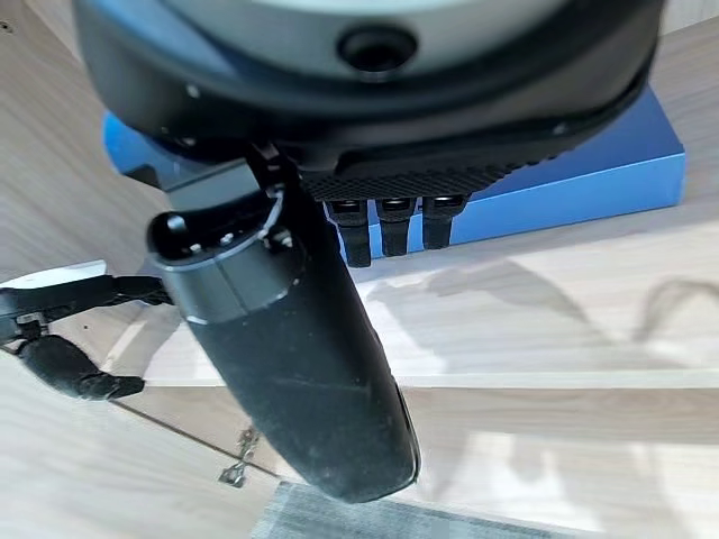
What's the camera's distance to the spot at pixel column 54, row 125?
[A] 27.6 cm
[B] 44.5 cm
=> B
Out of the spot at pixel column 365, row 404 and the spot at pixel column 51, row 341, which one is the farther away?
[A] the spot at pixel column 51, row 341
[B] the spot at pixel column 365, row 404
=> A
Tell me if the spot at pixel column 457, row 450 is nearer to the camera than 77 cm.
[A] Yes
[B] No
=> A
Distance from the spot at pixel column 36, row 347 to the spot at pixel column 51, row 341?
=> 1.1 cm
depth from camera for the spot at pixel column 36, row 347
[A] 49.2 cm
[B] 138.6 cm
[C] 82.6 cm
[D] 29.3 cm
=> D
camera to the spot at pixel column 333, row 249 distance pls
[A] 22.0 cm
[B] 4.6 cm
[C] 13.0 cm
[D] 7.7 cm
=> D
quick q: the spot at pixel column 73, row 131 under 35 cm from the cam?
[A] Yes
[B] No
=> B
